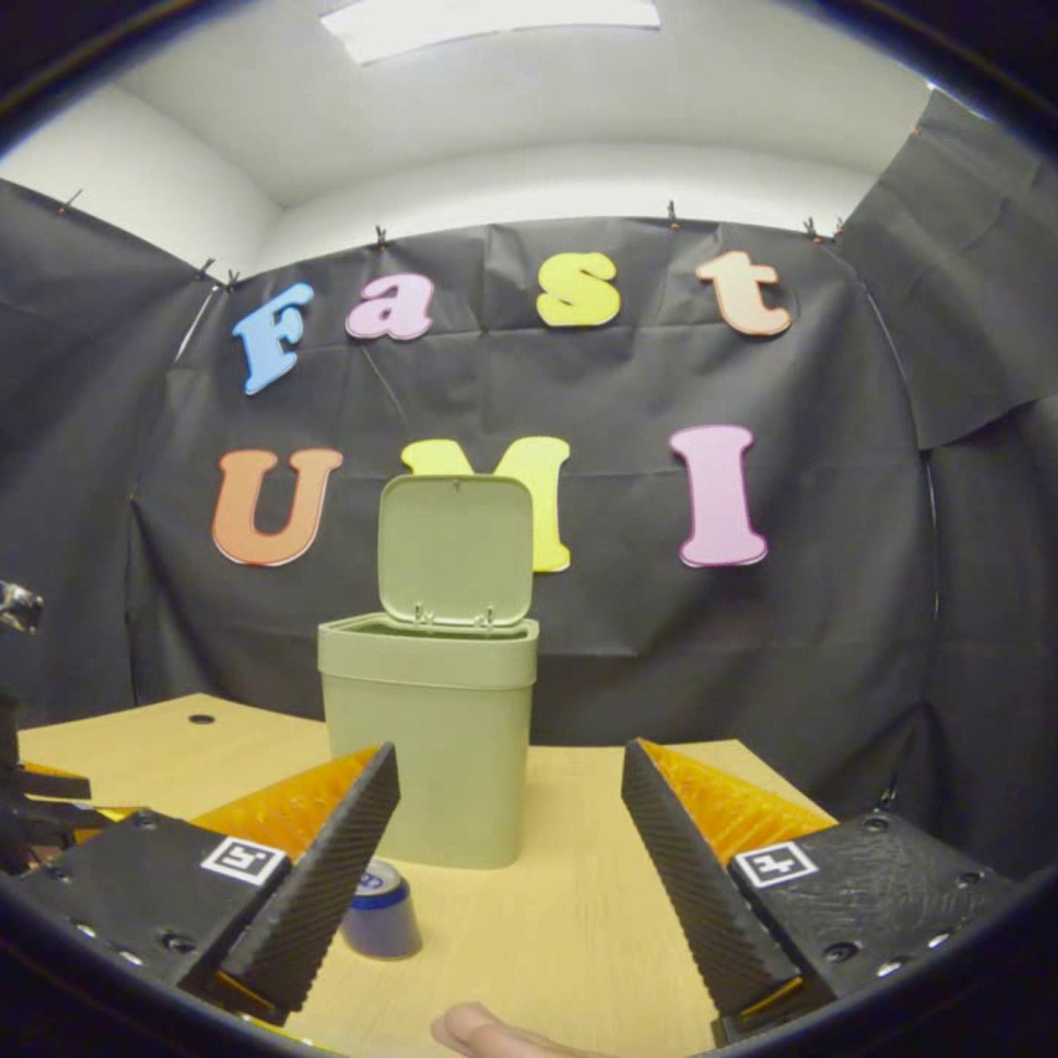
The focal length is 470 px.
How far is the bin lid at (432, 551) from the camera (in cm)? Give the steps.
Actual span: about 19.2 cm
Edges: (379, 551), (532, 551)
Apparent span = 532 - 379 = 153 px
Distance = focal length * actual span / apparent span = 470 * 19.2 / 153 = 59.0 cm
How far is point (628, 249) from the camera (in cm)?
94.7
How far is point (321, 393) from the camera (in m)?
0.993
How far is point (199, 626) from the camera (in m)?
0.885
